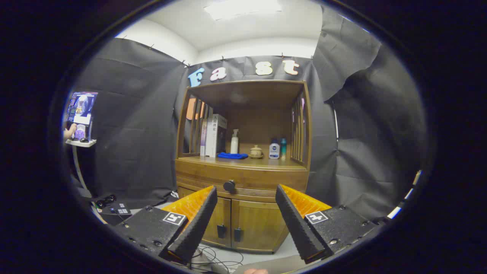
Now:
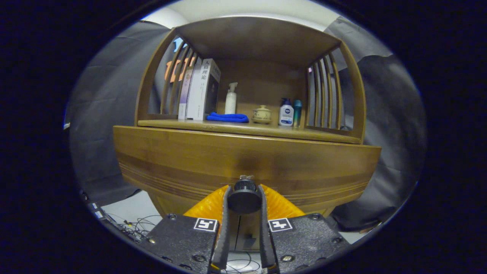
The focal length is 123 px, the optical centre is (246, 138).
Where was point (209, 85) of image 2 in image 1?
[218, 133]
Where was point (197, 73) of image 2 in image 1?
[209, 125]
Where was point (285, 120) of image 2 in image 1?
[272, 155]
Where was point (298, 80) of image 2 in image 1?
[284, 120]
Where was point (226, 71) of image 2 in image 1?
[231, 118]
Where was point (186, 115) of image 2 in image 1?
[205, 154]
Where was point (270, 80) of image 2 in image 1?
[262, 124]
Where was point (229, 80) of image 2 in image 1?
[234, 124]
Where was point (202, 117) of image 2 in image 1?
[215, 155]
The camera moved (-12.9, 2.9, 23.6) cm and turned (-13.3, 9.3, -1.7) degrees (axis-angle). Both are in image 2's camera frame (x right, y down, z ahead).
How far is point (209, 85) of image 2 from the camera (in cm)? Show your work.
Same point in image 1: (218, 133)
Lens distortion: too large to triangulate
Depth by eye ≈ 39.2 cm
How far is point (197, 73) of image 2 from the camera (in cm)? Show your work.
Same point in image 1: (209, 125)
Lens distortion: too large to triangulate
Depth by eye ≈ 35.7 cm
